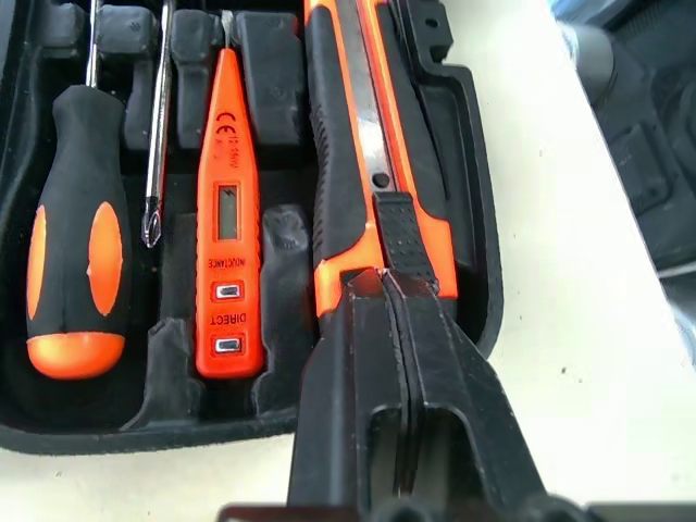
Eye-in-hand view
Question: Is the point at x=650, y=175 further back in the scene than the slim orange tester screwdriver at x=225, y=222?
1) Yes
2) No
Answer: 1)

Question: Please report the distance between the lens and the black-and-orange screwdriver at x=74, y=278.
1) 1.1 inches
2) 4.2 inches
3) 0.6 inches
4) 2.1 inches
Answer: 2)

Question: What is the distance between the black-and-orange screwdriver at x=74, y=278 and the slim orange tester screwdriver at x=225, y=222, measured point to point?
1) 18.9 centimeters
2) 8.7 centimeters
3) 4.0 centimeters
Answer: 3)

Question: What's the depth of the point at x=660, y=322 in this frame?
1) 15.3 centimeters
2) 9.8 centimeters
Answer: 1)

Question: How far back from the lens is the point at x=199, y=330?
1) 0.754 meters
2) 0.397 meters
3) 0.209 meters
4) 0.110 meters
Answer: 4)

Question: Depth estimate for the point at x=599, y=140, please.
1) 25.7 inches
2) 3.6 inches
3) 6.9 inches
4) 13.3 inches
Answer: 3)

